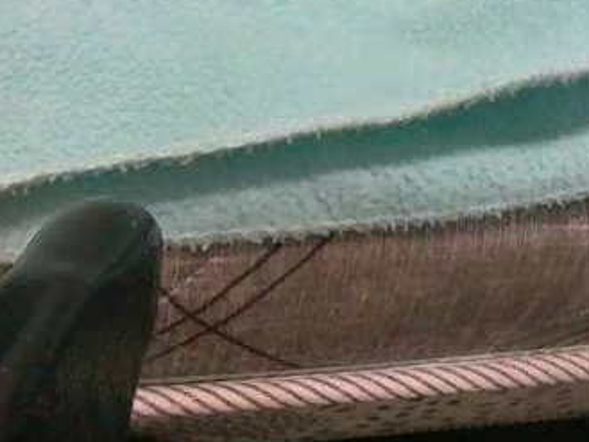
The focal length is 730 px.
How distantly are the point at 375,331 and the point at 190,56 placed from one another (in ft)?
0.289

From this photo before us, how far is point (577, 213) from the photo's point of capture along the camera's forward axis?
0.185 meters

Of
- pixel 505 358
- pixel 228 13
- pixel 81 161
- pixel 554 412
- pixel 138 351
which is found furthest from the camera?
pixel 554 412

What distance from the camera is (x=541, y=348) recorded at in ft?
0.744

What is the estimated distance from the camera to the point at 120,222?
9.3 centimetres

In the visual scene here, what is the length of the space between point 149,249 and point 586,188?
12.5cm

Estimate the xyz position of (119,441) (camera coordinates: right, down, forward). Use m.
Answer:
(-0.021, 0.027, 0.090)

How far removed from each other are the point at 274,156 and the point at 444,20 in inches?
2.55

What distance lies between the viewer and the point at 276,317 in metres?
0.185

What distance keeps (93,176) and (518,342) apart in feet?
0.455

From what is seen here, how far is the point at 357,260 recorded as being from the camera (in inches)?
6.96

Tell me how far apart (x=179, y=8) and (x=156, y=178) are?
48 mm

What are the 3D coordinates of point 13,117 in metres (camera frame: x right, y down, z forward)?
(-0.058, -0.022, 0.153)

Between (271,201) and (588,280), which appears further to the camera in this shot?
(588,280)

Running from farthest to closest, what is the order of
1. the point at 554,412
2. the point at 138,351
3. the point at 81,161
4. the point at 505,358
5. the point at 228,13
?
the point at 554,412, the point at 505,358, the point at 228,13, the point at 81,161, the point at 138,351

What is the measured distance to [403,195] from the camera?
162 millimetres

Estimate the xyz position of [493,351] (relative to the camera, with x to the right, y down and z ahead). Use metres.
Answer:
(0.062, 0.041, 0.221)

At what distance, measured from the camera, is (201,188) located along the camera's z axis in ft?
0.511

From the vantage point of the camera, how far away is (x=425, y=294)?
0.621 feet

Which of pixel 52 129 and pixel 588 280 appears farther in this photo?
pixel 588 280

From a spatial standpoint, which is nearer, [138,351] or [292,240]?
[138,351]

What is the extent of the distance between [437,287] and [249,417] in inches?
3.07

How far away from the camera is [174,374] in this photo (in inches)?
7.78
